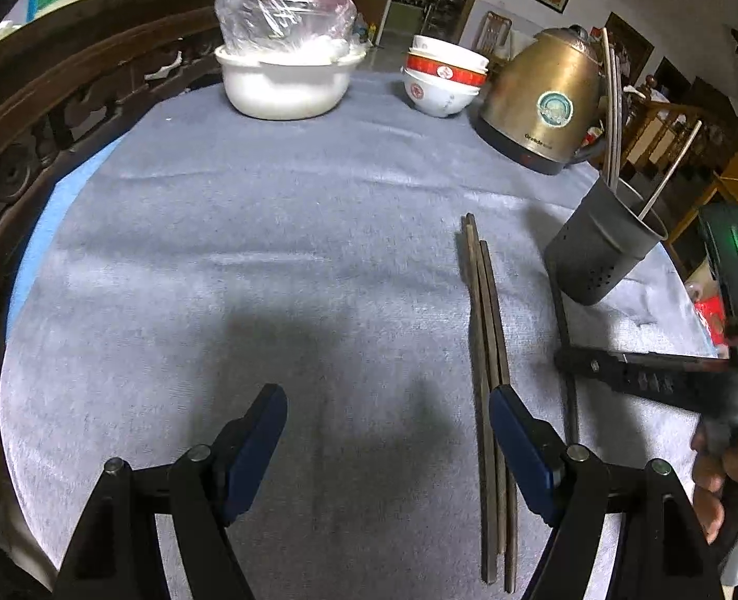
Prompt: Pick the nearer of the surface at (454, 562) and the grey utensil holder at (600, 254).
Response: The closer one is the surface at (454, 562).

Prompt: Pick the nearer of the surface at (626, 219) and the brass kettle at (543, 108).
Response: The closer one is the surface at (626, 219).

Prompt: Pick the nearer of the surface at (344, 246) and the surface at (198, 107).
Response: The closer one is the surface at (344, 246).

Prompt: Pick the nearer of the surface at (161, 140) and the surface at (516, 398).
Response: The closer one is the surface at (516, 398).

